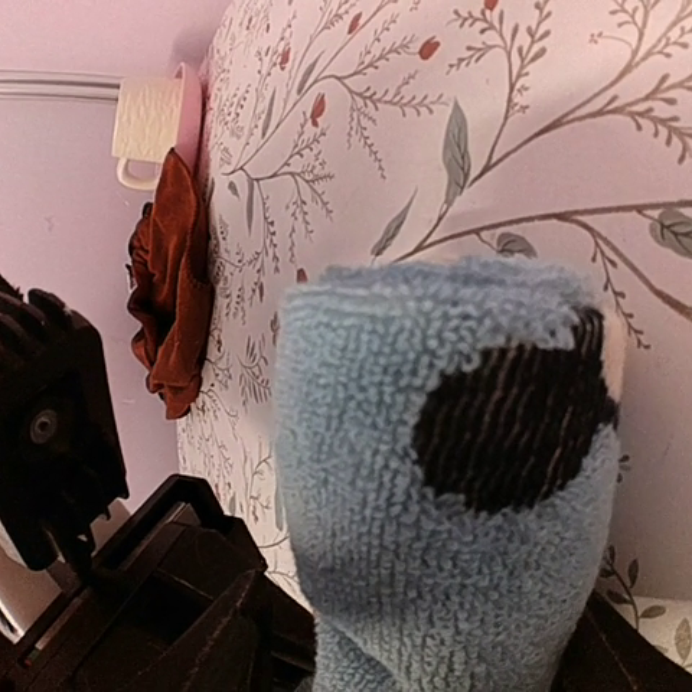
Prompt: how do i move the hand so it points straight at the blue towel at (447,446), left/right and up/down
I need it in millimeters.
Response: right by 4 / up by 50

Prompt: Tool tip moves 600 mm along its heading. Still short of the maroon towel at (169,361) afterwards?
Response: No

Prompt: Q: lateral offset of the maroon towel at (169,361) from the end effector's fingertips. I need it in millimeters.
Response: left by 199

